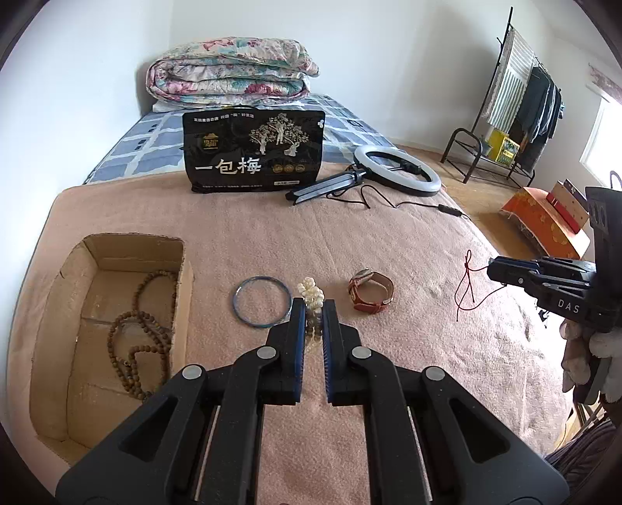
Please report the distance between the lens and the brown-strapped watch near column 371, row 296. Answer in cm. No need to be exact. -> 30 centimeters
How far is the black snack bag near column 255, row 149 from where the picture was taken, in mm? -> 369 millimeters
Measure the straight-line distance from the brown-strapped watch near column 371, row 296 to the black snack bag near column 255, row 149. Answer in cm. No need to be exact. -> 29 centimeters
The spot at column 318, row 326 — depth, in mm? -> 114 millimeters
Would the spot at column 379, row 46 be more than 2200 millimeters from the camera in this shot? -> no
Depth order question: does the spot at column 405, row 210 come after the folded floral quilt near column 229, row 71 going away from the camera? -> no
